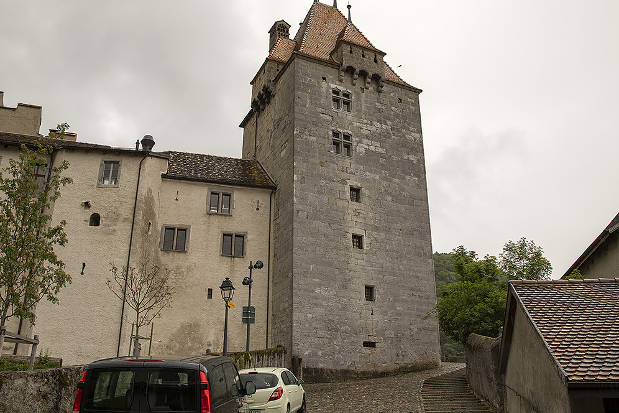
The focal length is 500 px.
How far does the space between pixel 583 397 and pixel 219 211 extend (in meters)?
19.1

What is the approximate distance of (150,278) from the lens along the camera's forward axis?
69.2 ft

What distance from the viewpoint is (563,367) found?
8034mm

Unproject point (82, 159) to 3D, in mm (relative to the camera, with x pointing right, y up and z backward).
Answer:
(-9834, 2039, -21529)

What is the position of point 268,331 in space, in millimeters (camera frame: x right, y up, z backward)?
(-1962, -5890, -23608)

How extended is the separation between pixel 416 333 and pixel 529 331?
1460 centimetres

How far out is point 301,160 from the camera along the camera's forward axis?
2457 centimetres

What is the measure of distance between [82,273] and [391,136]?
55.9ft

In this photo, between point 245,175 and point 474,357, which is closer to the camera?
point 474,357

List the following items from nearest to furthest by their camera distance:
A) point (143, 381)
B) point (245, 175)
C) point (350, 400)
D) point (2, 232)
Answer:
1. point (143, 381)
2. point (2, 232)
3. point (350, 400)
4. point (245, 175)

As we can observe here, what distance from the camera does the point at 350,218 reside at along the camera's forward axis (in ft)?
81.2

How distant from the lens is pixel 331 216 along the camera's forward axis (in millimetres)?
24249

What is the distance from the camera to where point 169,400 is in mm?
6027

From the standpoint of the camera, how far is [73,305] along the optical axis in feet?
63.2

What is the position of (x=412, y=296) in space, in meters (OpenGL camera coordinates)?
(5.05, -4.45, -24.75)

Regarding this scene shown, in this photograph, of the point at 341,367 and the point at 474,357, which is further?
the point at 341,367

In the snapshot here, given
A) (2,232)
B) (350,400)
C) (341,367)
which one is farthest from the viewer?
(341,367)

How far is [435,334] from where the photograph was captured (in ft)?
80.9

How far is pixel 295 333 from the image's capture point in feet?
70.1

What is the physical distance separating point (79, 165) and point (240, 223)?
25.5ft

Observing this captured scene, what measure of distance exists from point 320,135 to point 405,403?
569 inches

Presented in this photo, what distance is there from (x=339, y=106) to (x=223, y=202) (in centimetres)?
807

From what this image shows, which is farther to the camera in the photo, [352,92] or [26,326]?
[352,92]
